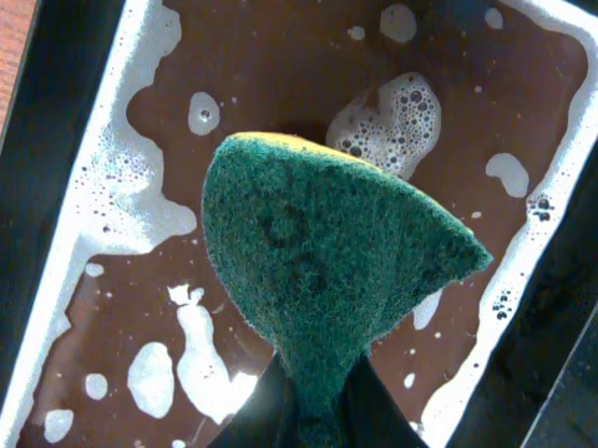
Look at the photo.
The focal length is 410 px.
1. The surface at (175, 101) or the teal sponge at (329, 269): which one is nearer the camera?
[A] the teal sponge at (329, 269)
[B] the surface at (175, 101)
[A]
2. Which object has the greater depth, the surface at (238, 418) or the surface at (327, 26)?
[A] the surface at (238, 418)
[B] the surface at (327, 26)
[B]
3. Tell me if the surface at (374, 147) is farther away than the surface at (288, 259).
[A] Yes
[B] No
[A]
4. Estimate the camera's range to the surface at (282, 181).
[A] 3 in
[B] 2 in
[A]
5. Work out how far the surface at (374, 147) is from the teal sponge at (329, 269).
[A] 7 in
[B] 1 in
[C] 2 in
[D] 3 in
[D]
